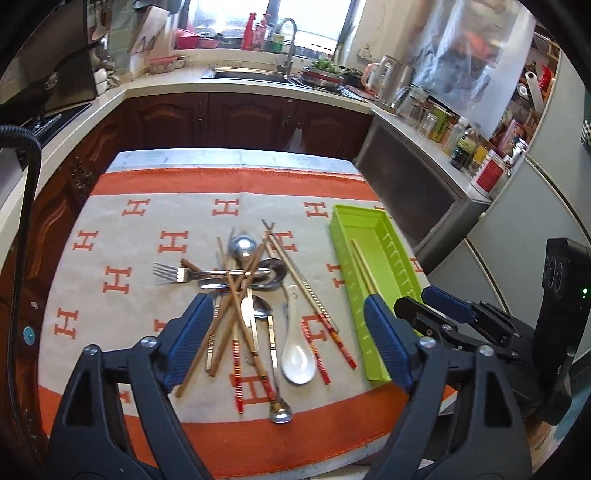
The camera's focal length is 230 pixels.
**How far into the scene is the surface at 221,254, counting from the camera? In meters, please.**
Close to 0.332 m.

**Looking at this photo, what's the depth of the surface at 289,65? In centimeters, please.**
Close to 105.1 cm.

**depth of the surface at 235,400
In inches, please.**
Roughly 7.9 in from the viewpoint.

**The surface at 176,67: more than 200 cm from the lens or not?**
nope

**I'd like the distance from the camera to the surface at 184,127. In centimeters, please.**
78.8 cm or so.

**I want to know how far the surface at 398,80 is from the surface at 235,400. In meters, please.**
Close to 1.336 m.

